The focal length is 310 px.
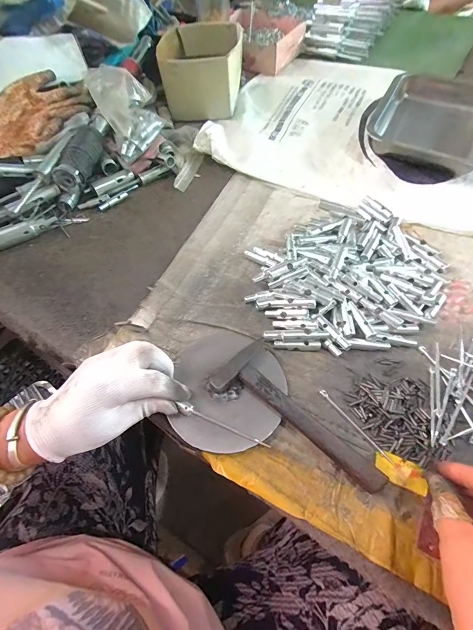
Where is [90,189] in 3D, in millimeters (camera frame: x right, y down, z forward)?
(-234, -199, 494)

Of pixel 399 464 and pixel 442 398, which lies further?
pixel 442 398

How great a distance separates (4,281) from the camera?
407mm

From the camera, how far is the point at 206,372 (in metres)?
0.333

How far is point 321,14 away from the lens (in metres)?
0.738

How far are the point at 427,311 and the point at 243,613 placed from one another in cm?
42.2

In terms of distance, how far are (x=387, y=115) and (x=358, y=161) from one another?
0.443ft

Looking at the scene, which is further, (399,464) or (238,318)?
(238,318)

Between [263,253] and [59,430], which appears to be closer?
[59,430]

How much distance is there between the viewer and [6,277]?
411mm

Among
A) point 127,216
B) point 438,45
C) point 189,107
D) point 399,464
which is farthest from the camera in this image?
point 438,45

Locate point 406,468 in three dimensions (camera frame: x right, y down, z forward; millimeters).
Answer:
(155, 142, 291)

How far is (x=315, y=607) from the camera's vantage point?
1.118 ft

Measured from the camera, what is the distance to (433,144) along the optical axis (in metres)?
0.554

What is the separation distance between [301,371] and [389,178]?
0.357 metres

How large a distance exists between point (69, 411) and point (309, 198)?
43.8cm

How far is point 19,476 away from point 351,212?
1.714 ft

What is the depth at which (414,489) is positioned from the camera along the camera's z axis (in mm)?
283

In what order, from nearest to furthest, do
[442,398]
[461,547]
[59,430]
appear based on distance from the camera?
1. [461,547]
2. [59,430]
3. [442,398]

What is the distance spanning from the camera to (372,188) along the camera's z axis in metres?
0.505

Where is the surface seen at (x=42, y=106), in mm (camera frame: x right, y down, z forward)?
(-298, -318, 476)

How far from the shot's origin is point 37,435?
262mm

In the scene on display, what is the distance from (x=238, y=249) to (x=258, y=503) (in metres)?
0.638
